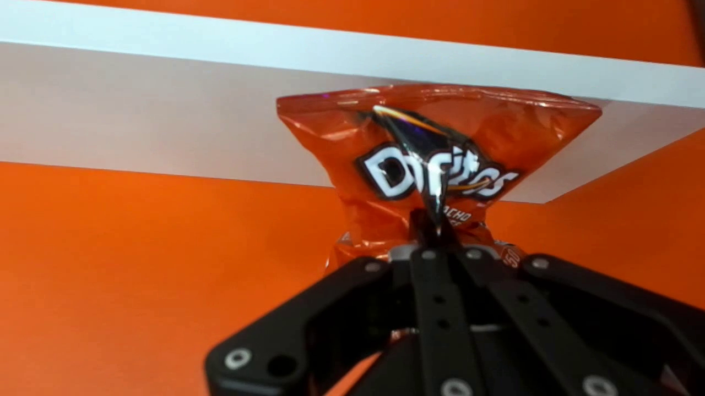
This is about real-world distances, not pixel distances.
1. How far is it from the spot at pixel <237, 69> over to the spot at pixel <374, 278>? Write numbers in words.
six inches
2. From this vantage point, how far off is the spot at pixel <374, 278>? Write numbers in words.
five inches
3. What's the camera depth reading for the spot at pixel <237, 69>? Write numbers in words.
eight inches
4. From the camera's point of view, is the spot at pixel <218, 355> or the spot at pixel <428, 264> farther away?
the spot at pixel <428, 264>
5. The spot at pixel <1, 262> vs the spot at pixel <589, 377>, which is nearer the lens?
the spot at pixel <589, 377>
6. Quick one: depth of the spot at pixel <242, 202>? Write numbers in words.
fifteen inches
